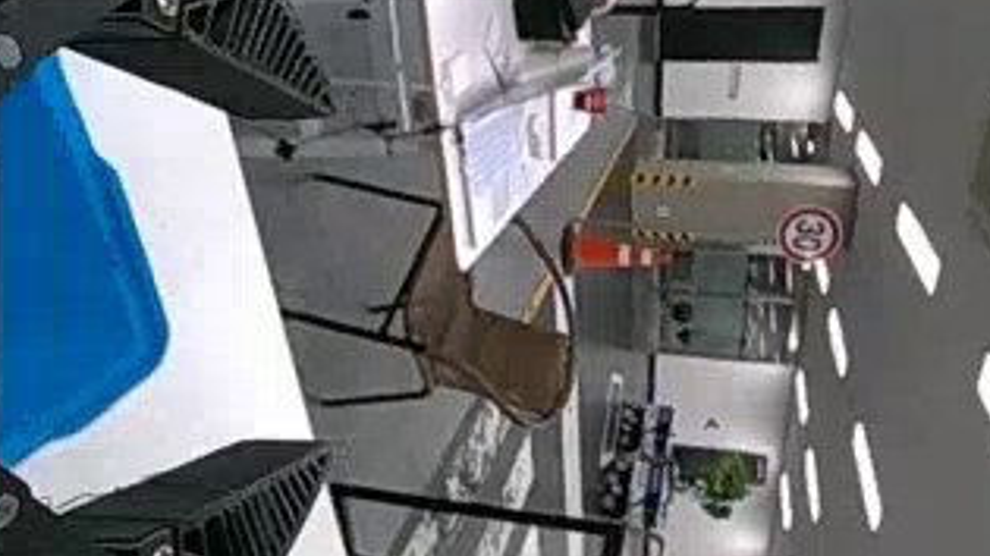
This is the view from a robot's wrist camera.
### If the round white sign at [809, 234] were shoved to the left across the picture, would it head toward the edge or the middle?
the middle

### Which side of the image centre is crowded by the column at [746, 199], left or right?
right

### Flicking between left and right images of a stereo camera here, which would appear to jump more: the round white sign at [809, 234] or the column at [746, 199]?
the round white sign

